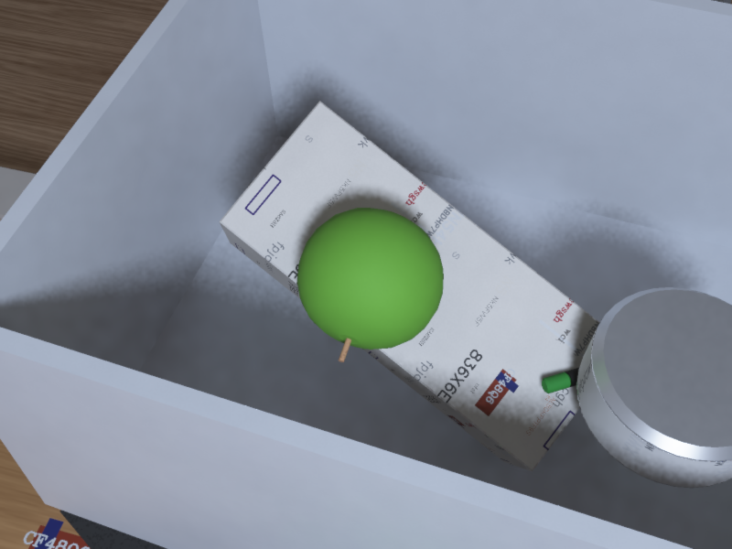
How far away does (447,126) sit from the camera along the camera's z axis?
628 mm

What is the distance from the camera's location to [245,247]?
1.609ft

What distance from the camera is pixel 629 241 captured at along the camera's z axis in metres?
0.627

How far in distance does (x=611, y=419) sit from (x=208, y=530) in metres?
0.194

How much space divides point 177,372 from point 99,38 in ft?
5.373

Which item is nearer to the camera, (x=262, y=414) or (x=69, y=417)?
(x=262, y=414)

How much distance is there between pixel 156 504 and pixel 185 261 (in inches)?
6.94

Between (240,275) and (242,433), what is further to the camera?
(240,275)

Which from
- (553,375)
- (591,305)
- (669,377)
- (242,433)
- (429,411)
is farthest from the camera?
(591,305)

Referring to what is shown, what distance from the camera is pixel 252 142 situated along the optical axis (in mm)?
654

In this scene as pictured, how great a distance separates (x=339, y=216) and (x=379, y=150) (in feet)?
0.208

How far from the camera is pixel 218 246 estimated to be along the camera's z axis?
63.7 cm

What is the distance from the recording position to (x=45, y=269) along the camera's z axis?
1.509 ft

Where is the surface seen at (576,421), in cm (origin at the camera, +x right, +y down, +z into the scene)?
(11.6, 8.1, 55.2)

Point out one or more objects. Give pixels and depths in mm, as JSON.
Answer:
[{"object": "box", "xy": [481, 302], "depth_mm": 471}]

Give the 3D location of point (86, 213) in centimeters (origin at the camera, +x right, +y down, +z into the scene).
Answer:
(-13.4, -2.9, 48.1)

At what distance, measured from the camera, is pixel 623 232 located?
631 mm

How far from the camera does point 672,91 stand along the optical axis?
1.791 feet
